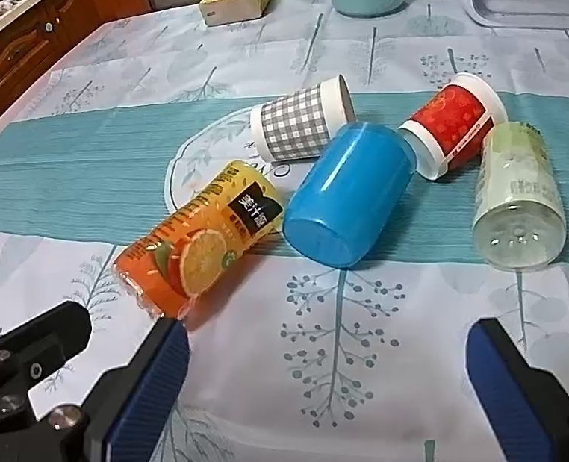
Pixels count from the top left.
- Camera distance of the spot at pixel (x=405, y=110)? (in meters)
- About 0.446 m
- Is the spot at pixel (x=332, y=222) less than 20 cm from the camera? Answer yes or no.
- No
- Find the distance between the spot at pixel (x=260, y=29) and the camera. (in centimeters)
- About 66.1 cm
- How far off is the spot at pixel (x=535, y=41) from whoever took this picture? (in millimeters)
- About 499 mm
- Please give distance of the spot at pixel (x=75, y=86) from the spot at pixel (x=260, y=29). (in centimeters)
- About 31.9 cm
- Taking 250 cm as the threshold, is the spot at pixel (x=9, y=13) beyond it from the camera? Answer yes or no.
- No
